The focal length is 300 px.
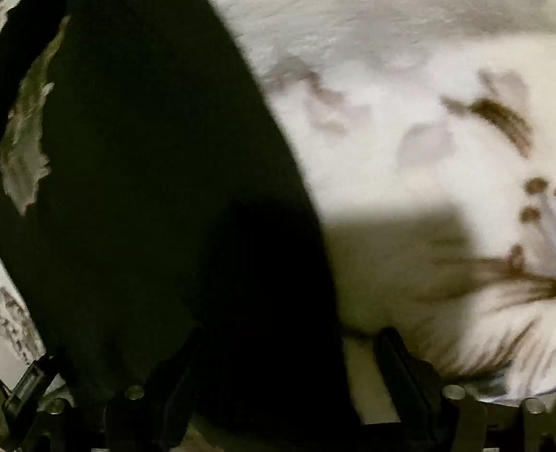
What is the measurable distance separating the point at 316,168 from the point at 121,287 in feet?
0.384

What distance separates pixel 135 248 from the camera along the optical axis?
0.125 m

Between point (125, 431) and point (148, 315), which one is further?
point (148, 315)

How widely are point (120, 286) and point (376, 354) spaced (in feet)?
0.419

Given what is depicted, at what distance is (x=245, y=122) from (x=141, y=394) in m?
0.091

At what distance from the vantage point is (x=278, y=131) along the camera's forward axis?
3.64 inches

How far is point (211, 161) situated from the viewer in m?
0.099

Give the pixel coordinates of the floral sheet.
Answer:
[464, 122]

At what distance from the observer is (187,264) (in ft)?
0.373

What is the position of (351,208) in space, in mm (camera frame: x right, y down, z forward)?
(23, -6, 89)

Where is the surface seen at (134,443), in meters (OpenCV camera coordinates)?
(-0.034, 0.048, 0.048)

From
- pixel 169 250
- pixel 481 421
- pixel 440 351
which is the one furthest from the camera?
pixel 169 250

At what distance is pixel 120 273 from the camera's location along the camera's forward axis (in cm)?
13.4

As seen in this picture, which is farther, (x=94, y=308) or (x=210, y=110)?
(x=94, y=308)

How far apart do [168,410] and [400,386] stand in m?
0.071

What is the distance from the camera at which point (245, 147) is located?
0.311ft

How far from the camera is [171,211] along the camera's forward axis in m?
0.111

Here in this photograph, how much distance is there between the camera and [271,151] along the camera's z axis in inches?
3.67
